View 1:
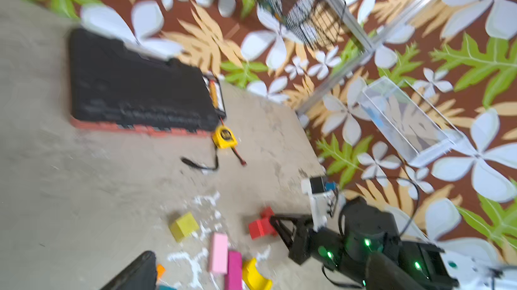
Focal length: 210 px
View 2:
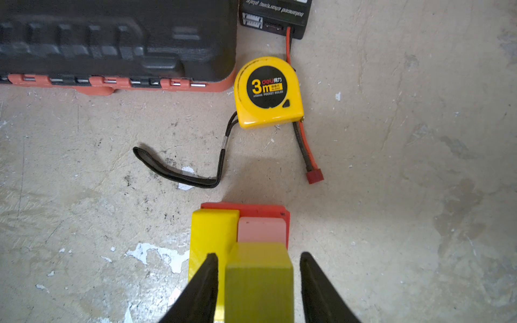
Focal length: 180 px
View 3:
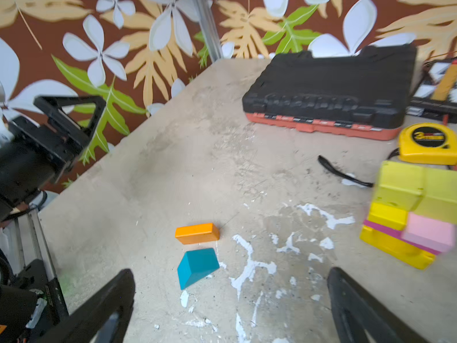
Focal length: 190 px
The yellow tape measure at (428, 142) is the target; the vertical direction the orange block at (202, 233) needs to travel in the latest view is up.
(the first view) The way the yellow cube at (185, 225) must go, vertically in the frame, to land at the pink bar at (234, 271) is down.
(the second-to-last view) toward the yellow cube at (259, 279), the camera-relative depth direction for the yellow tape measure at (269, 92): closer
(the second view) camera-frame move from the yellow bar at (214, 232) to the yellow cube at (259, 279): 1.1 in right, 0.2 in down and 1.3 in back
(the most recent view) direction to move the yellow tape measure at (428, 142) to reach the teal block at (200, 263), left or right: left
